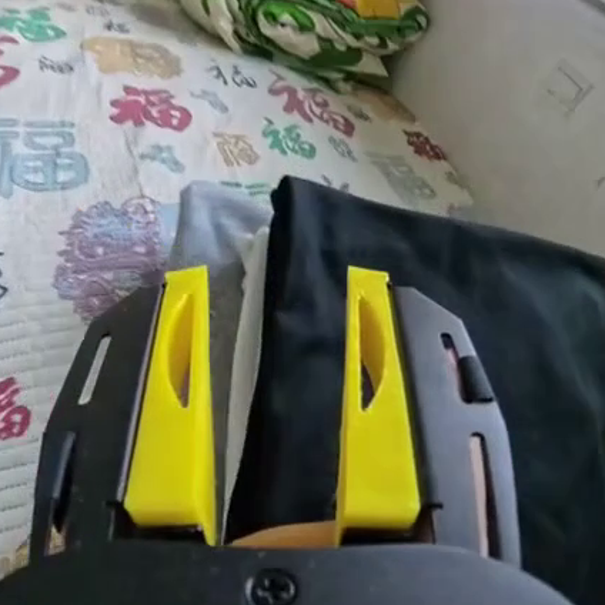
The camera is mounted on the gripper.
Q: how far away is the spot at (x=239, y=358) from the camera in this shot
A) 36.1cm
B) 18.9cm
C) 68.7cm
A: A) 36.1cm
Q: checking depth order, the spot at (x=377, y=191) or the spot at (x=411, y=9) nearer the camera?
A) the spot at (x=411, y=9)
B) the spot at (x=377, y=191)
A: B) the spot at (x=377, y=191)
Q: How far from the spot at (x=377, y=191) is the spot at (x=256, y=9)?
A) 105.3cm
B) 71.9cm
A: B) 71.9cm
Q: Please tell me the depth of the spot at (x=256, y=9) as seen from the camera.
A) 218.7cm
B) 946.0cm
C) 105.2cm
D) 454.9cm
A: C) 105.2cm
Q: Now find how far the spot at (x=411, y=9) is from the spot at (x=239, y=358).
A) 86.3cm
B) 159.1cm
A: B) 159.1cm
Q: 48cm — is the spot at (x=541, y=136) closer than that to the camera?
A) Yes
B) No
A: B) No
